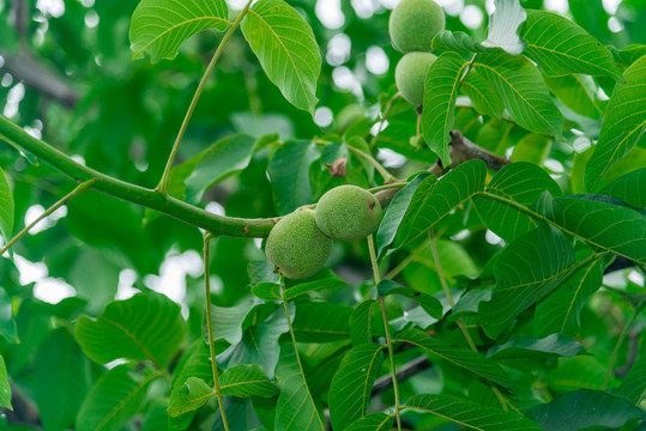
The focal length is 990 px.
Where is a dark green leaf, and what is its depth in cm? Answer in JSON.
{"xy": [133, 331], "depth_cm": 73.2}
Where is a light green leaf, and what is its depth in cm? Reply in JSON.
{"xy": [441, 102], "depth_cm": 61.7}
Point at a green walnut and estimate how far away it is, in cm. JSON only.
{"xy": [297, 246], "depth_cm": 61.6}
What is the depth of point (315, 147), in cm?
79.1
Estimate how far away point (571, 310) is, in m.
0.645
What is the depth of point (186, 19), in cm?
63.6
